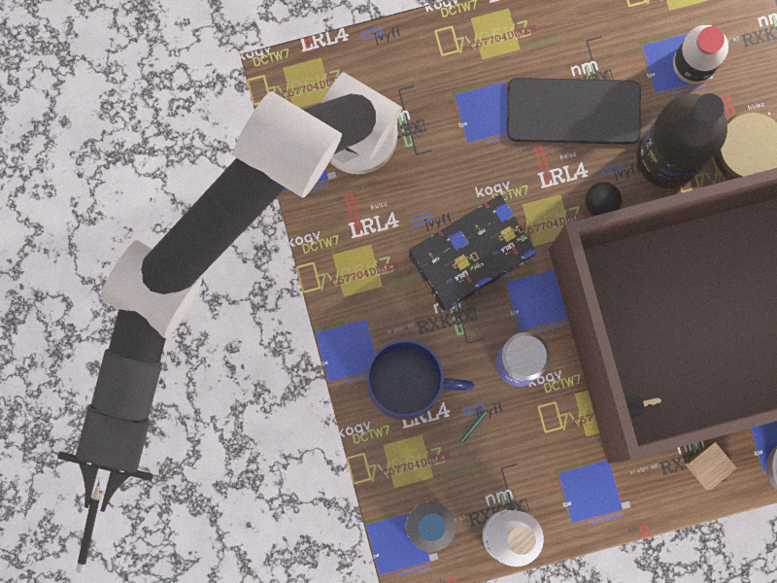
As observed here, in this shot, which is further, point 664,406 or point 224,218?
point 664,406

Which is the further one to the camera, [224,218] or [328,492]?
[328,492]

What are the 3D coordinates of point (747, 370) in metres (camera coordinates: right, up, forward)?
(0.419, -0.092, 2.337)

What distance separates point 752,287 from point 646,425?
0.20 meters

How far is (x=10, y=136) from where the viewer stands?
9.913 ft

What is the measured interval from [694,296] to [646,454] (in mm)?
300

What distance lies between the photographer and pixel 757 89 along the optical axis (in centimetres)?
237.4

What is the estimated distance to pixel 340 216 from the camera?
7.737 feet

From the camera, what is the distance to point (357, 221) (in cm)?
235.8

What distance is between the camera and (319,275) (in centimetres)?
235.1

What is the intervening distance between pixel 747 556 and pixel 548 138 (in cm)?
89.6

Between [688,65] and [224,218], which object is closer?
[224,218]

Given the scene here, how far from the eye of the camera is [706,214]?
2.33 meters

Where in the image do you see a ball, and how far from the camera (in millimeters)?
(602, 198), 2317 millimeters

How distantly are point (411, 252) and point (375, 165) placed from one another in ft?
0.39

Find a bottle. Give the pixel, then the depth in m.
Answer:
[430,527], 2.207 m

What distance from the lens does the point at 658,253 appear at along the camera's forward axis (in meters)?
2.35

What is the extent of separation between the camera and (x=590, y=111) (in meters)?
2.36

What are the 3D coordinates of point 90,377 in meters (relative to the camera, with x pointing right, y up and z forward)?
(-0.444, -0.128, 2.985)
